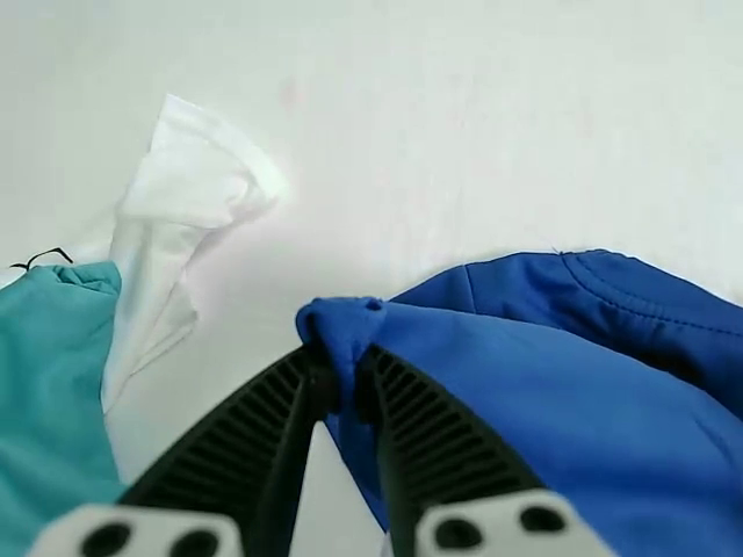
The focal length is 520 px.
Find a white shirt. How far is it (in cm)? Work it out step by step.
Location: (187, 222)
Edges: (105, 414), (233, 127)
Apparent size = √((233 − 105)² + (414 − 127)²) = 314 px
Physical size ≈ 18.7 cm
Distance from the camera = focal length × physical size / apparent size = 520 × 18.7 / 314 = 31.0 cm
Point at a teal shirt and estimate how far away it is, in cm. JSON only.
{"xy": [47, 384], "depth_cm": 28.2}
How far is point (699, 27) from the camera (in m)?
0.302
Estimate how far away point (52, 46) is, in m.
0.419
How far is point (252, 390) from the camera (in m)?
0.109
